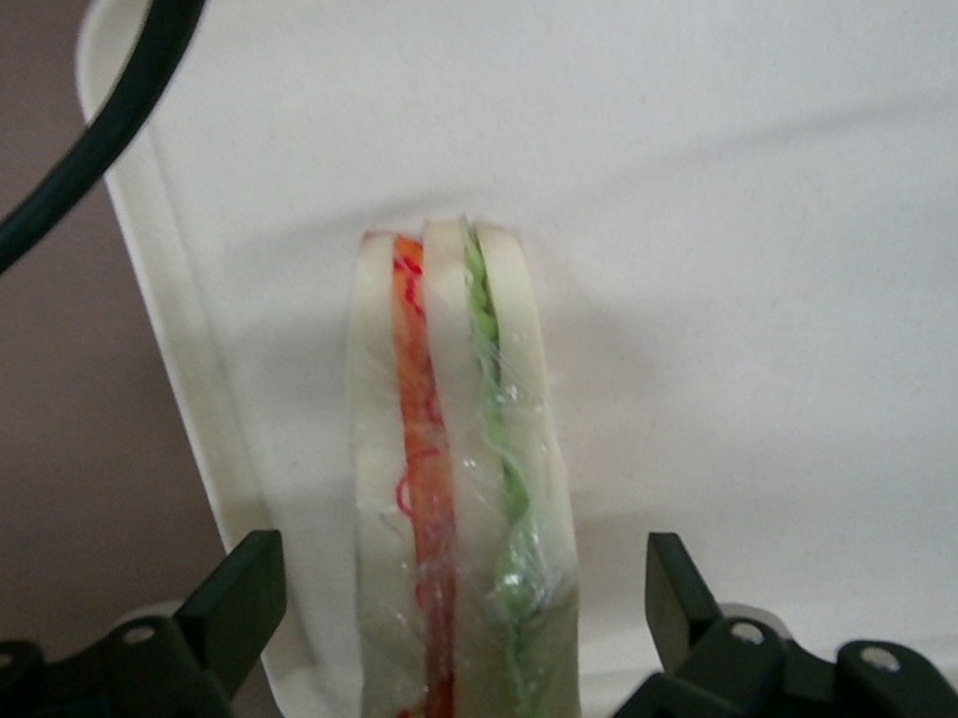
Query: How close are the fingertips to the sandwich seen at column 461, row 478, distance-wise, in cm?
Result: 2.8cm
